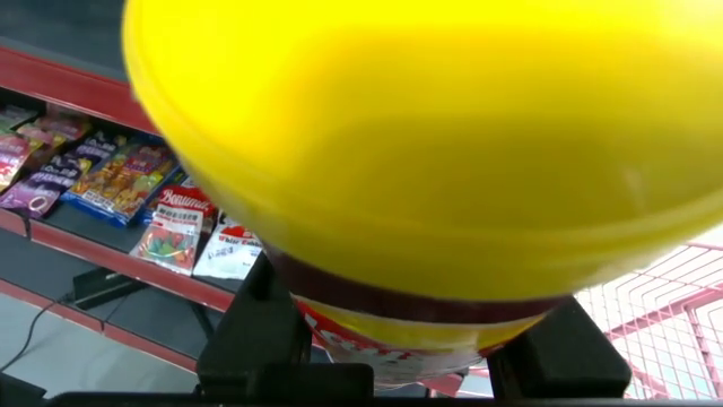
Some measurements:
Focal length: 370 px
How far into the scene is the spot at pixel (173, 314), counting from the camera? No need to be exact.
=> Its depth is about 41 inches.
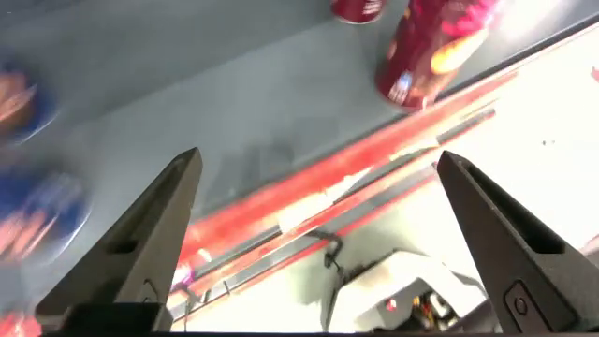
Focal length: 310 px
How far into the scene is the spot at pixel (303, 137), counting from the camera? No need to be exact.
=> Its depth is about 12 inches.
